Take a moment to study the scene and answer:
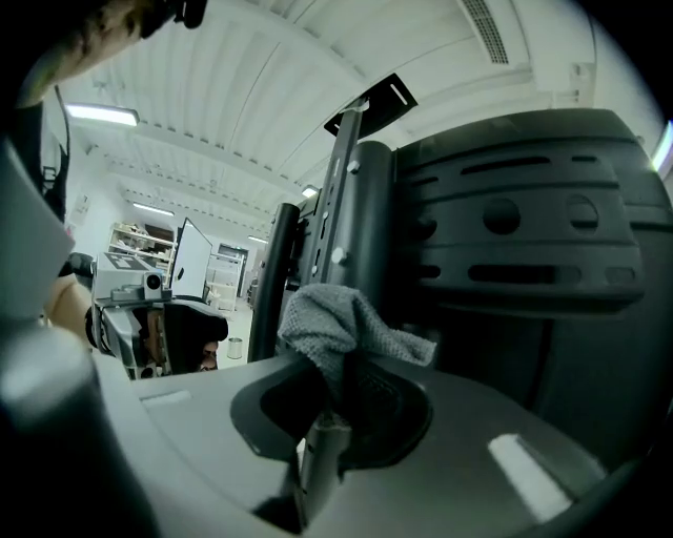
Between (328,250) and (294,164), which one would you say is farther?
(294,164)

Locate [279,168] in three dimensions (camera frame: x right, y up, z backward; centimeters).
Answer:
(-83.4, 146.6, -201.7)

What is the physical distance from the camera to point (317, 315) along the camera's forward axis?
9.1 centimetres

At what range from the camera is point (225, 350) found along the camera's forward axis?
227.0 cm

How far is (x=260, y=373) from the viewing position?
2.47 inches

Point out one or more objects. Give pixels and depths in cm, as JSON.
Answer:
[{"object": "crumpled grey cloth", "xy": [343, 332], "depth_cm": 9.2}]

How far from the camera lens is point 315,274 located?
22.5 centimetres

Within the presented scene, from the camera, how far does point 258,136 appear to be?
1425 millimetres

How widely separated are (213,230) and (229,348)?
370.9 cm

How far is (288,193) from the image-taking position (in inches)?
93.19

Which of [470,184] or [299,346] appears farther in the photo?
[470,184]

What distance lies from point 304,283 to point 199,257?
193.7 cm

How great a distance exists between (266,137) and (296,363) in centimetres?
224.4

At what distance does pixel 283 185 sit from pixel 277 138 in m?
0.807

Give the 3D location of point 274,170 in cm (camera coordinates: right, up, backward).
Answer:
(-91.6, 146.8, -206.1)

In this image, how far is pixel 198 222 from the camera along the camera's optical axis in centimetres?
370.9

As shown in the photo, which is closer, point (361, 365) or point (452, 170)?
point (361, 365)

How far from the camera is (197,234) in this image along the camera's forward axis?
1277 mm
